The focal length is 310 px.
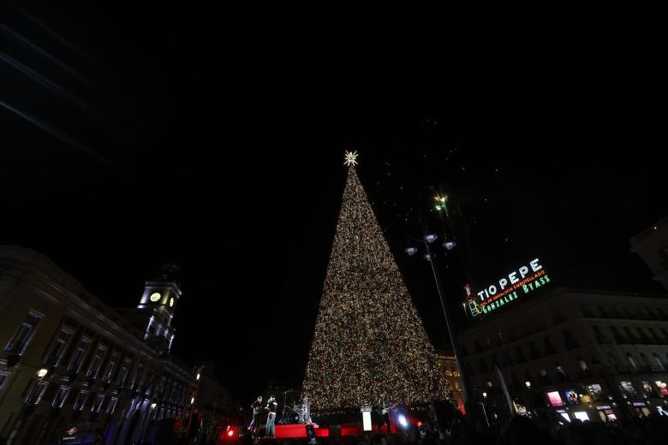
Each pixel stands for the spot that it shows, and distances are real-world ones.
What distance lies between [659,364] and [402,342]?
29671mm

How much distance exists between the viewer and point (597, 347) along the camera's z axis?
27.1 metres

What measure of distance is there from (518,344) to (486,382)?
6433 millimetres

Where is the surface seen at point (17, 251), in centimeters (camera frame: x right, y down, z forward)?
(-1923, 174, 1869)

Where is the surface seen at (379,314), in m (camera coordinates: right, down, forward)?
(2.35, 4.72, 15.77)

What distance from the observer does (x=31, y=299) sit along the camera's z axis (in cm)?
1900

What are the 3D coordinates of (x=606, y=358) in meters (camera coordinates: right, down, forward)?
(23.55, 11.79, 26.55)

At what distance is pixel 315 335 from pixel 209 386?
72.6 m

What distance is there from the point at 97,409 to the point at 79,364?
20.4ft

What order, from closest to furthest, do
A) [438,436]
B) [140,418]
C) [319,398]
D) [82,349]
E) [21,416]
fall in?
[438,436] → [319,398] → [21,416] → [82,349] → [140,418]

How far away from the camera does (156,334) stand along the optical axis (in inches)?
1820

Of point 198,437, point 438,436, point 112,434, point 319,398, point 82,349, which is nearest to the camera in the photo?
point 438,436

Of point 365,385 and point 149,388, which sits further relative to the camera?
point 149,388

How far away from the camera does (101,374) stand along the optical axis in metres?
28.0

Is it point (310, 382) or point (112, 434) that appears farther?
point (112, 434)

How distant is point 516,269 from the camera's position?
34375mm

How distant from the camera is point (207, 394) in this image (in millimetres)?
72812

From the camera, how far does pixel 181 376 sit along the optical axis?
5591 cm

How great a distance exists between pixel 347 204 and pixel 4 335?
2065 cm

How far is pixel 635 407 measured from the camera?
79.6 feet

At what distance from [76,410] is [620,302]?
50.9 meters

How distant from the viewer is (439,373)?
51.2 ft

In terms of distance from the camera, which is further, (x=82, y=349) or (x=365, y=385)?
(x=82, y=349)
